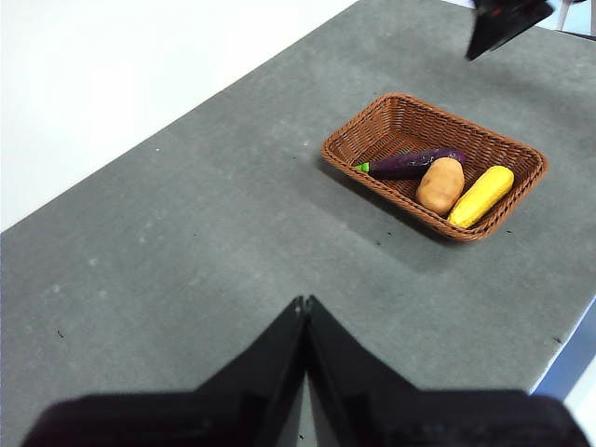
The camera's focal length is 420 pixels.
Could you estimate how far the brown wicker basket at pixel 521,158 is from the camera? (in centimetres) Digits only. 60.5
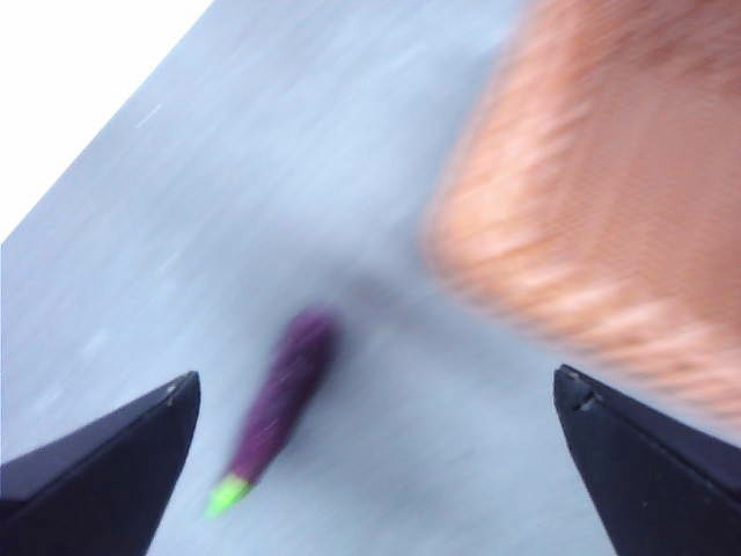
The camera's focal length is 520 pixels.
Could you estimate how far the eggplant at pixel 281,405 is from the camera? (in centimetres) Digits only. 38.9
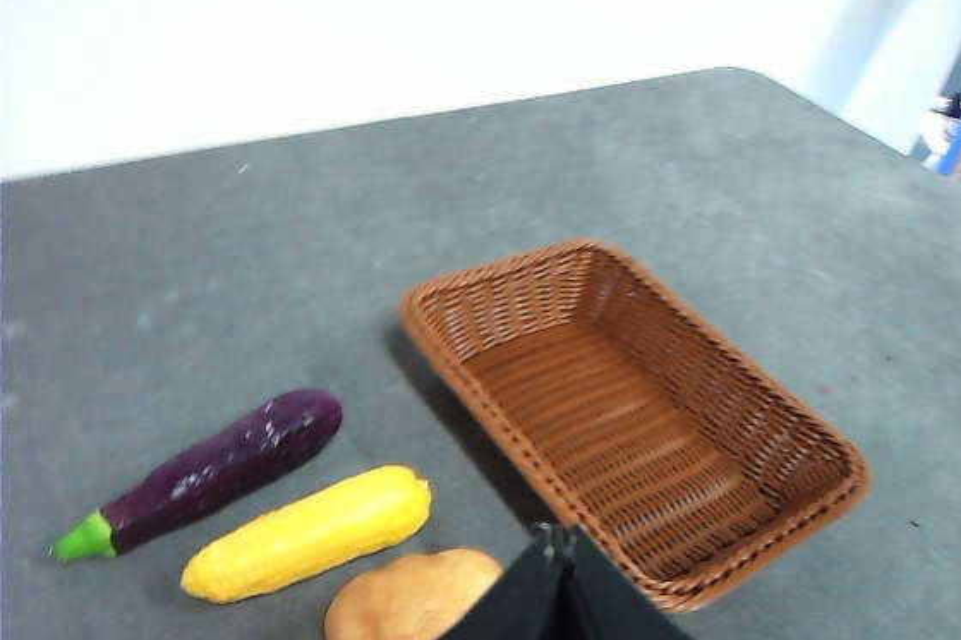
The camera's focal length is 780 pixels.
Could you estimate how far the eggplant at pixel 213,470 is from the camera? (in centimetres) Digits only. 44.6
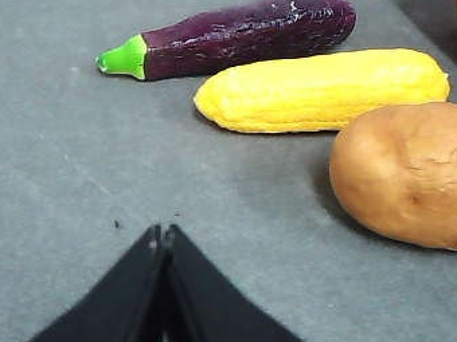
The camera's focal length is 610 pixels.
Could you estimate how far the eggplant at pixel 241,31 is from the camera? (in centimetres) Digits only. 37.4
